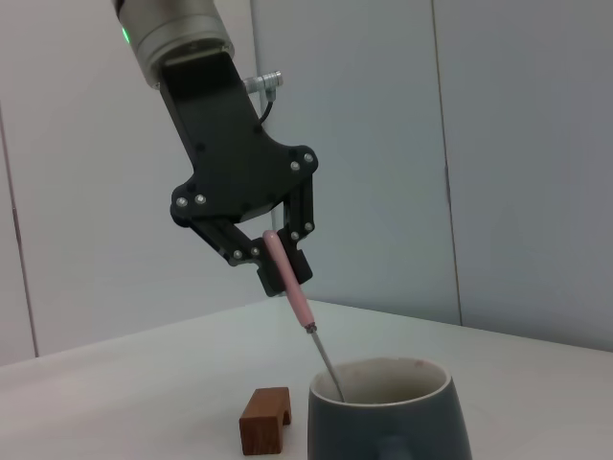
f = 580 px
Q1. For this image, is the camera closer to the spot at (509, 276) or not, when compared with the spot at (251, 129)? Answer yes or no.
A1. No.

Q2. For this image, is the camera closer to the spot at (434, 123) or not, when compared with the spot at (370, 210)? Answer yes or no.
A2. Yes.

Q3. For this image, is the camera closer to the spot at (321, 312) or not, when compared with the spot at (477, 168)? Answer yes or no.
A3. No.

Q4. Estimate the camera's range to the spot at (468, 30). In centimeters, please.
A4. 69.4 centimetres.

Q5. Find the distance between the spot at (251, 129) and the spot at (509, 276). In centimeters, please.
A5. 46.3 centimetres.

